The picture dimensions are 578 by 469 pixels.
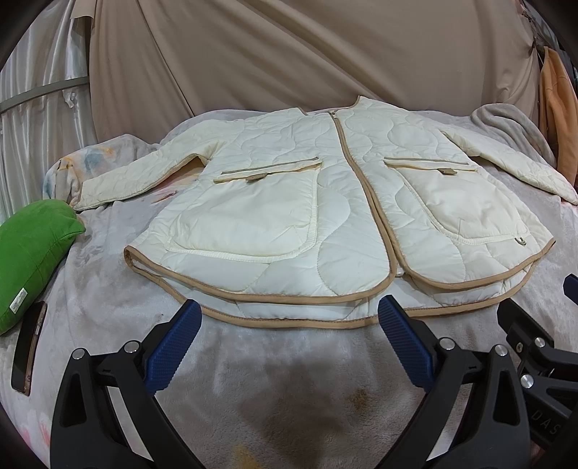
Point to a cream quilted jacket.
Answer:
(325, 202)

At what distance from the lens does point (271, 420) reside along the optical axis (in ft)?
0.347

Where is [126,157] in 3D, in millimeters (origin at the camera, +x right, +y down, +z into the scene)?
(-524, -252, 556)

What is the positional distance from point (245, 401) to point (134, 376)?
3.73 inches

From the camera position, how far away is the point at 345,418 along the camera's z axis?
0.332 feet

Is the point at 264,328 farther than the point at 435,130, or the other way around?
the point at 435,130

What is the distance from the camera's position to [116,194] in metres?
0.406

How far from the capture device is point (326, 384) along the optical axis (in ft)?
0.398

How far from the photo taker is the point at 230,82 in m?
0.523

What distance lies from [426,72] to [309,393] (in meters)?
0.767

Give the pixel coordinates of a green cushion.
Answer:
(33, 249)

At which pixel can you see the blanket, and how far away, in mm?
[289,397], 117 mm

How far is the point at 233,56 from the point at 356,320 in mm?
660

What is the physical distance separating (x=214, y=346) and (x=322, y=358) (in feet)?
0.264

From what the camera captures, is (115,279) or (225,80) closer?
(115,279)

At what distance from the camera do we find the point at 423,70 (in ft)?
1.396

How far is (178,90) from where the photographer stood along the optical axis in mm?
526

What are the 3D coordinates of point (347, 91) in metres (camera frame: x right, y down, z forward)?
(0.172, -0.410, 0.526)

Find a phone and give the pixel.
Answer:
(29, 346)

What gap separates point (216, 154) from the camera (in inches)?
16.10

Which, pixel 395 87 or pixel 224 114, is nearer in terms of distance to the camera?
pixel 395 87
